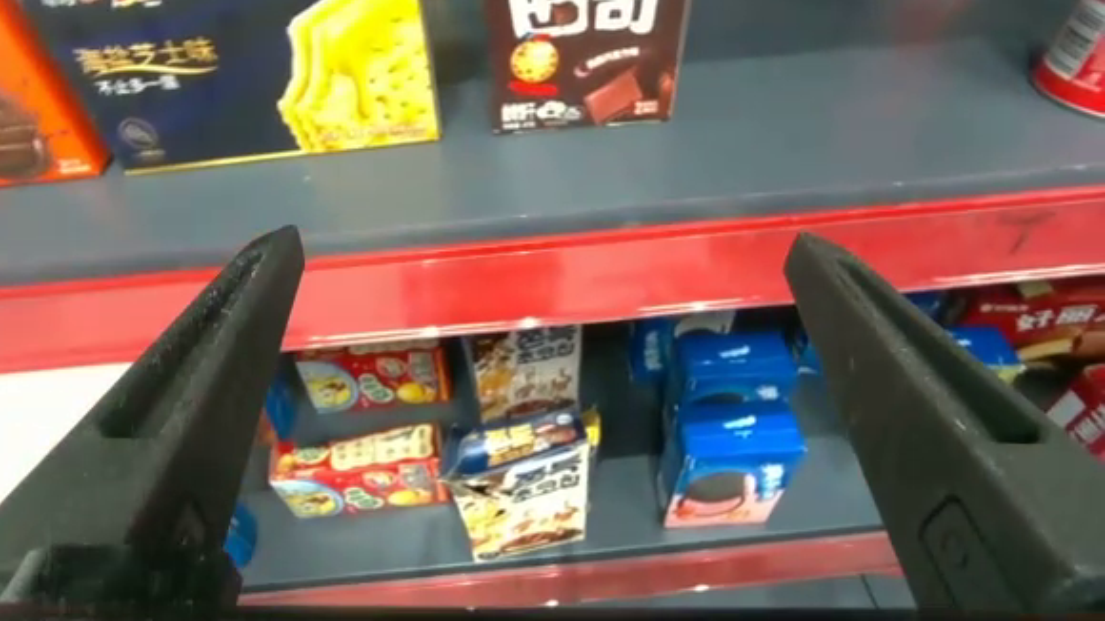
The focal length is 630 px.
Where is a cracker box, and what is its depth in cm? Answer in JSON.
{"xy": [239, 40], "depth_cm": 26.5}
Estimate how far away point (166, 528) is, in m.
0.07
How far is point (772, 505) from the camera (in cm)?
55.7
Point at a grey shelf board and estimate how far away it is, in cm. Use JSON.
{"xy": [862, 103], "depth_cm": 32.8}
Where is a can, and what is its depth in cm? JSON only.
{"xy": [1069, 71], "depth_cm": 30.8}
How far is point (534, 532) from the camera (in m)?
0.54
